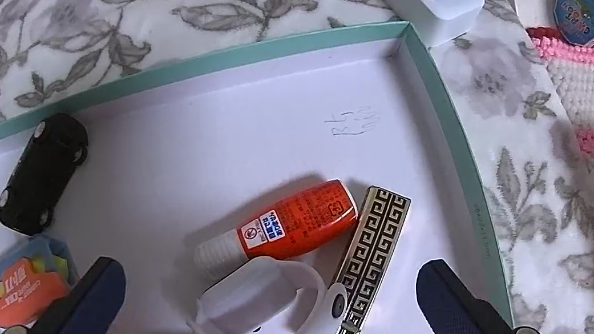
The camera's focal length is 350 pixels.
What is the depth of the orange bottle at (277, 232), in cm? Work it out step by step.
Real size ~ 7.5 cm
Edges: (199, 268), (353, 199)
Size in pixels = sqrt((353 - 199)**2 + (268 - 199)**2) = 169 px
Distance = focal length * real size / size in pixels = 350 * 7.5 / 169 = 15.5 cm
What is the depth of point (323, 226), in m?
0.147
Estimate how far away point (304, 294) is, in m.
0.157
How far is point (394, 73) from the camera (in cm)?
19.0
